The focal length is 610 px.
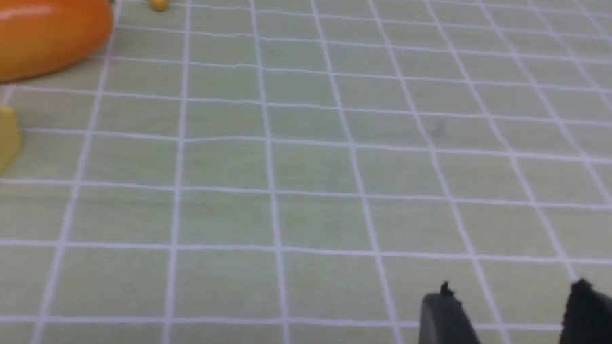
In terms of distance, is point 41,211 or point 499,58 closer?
point 41,211

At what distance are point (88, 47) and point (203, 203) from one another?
0.12 m

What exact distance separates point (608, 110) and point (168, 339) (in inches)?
12.78

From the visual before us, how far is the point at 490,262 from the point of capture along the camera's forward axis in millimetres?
294

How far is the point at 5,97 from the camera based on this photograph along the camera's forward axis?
324 millimetres

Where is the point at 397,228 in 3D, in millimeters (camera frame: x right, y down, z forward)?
(44, 28, 300)

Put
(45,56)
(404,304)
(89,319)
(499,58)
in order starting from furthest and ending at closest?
(499,58) → (45,56) → (404,304) → (89,319)

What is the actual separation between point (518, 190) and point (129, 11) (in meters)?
0.27

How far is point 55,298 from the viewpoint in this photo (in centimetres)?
23.6

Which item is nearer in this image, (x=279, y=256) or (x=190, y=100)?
(x=279, y=256)

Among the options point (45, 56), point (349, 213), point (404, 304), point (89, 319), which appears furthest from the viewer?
point (45, 56)

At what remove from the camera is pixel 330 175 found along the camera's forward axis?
32.1 centimetres

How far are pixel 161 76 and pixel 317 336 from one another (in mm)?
193

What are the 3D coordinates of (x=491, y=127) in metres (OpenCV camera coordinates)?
(0.111, -0.027, 0.378)

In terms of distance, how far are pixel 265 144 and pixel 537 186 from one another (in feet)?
0.49

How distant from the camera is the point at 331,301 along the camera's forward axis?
0.26m

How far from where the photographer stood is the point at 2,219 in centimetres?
26.1

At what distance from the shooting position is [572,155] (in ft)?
1.22

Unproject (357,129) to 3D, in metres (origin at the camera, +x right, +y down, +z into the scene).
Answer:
(0.029, -0.024, 0.355)

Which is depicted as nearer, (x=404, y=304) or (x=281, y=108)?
(x=404, y=304)

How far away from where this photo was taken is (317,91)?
37.7 cm

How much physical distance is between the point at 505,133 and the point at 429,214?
9.7 centimetres

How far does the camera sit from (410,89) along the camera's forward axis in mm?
394
